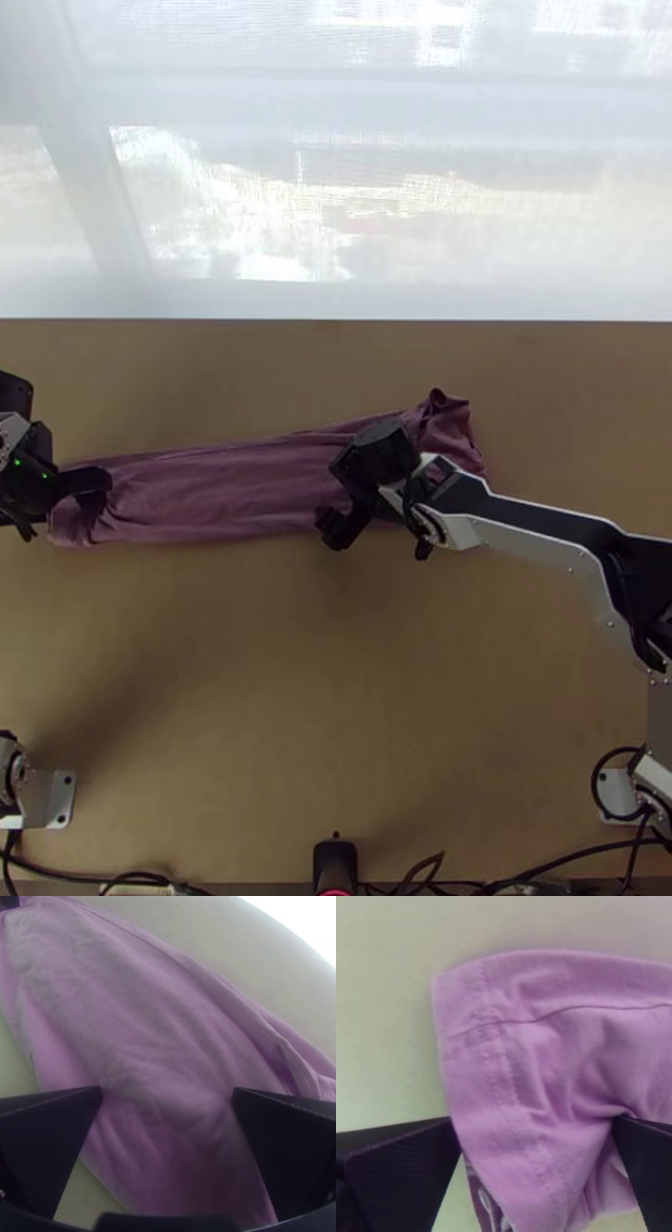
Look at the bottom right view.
Q: depth of the loose under-layers at <494, 1215>
Reply in plain English.
A: It's 10.5 cm away.
Q: Is pixel <359, 1095> or the stitched hem at <472, 1064> the nearer one? Reply in plain English.
A: It looks like the stitched hem at <472, 1064> is nearer.
Q: In this photo, does pixel <394, 955> lie less than 8.3 cm from the point the shot was taken from? Reply YES or NO.
A: NO.
